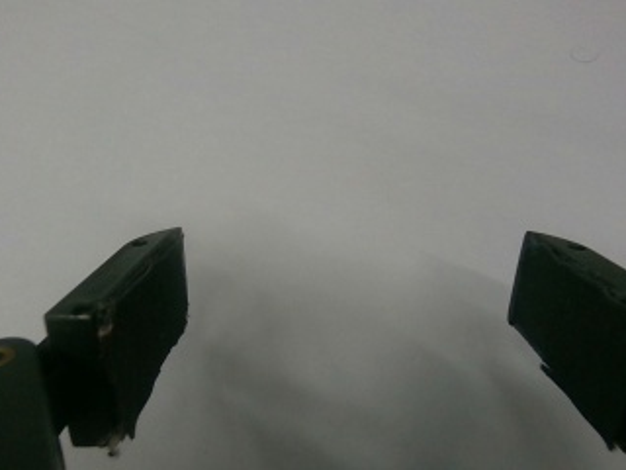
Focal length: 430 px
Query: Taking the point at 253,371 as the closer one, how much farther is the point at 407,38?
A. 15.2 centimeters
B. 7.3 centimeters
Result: B
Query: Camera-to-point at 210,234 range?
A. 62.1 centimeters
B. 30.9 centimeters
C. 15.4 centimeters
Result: C
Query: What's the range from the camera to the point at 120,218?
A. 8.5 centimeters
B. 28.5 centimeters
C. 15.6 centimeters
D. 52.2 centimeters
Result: C
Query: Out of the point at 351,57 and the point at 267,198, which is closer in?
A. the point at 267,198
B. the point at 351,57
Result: A
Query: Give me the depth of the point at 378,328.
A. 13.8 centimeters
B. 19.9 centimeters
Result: A
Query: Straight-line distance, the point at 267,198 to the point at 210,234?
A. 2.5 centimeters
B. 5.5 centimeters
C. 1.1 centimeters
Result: A
